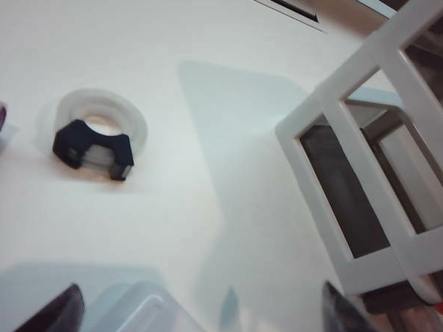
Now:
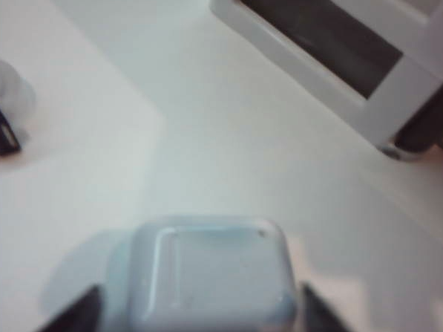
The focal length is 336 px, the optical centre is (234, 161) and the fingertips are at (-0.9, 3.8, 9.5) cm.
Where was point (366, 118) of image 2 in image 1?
[348, 271]
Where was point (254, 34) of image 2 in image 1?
[298, 167]
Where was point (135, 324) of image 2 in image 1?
out of view
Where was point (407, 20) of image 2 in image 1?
[401, 228]
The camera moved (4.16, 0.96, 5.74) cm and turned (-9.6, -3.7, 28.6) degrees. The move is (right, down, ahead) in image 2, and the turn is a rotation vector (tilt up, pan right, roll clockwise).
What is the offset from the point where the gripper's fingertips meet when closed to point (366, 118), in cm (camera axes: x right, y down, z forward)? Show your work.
In image 1: (348, 271)
Lens distortion: small
With the camera's turn undone = (348, 271) rotated by (9.6, 3.7, -28.6) degrees = (394, 143)
Disparity in x = 394 - 366 = 28 px
Pixels from centre = 394 - 234 = 160 px
Depth = (focal length × move right - pixels from centre × move ahead) / disparity = (336 × 4.16 - 160 × 5.74) / 28 = (1397.76 - 918.4) / 28 = 479.36 / 28 = 17.1 cm
Right of the camera = (x - centre x) × depth / focal length = (366 - 234) × 17.1 / 336 = 6.7 cm
Down from the camera = (y - centre y) × depth / focal length = (118 - 161) × 17.1 / 336 = -2.2 cm
Offset = (right, down, depth) - fingertips = (6.7, -2.2, 17.1) - (-0.9, 3.8, 9.5) = (7.6, -6.0, 7.6) cm
Between the fingers? no
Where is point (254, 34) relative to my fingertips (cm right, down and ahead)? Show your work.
In image 1: (298, 167)
Lens distortion: small
With the camera's turn undone = (298, 167) rotated by (9.6, 3.7, -28.6) degrees = (302, 74)
Disparity in x = 302 - 254 = 48 px
Pixels from centre = 302 - 234 = 68 px
Depth = (focal length × move right - pixels from centre × move ahead) / disparity = (336 × 4.16 - 68 × 5.74) / 48 = (1397.76 - 390.32) / 48 = 1007.44 / 48 = 21.0 cm
Right of the camera = (x - centre x) × depth / focal length = (254 - 234) × 21.0 / 336 = 1.2 cm
Down from the camera = (y - centre y) × depth / focal length = (34 - 161) × 21.0 / 336 = -7.9 cm
Offset = (right, down, depth) - fingertips = (1.2, -7.9, 21.0) - (-0.9, 3.8, 9.5) = (2.1, -11.7, 11.5) cm
Between the fingers? no
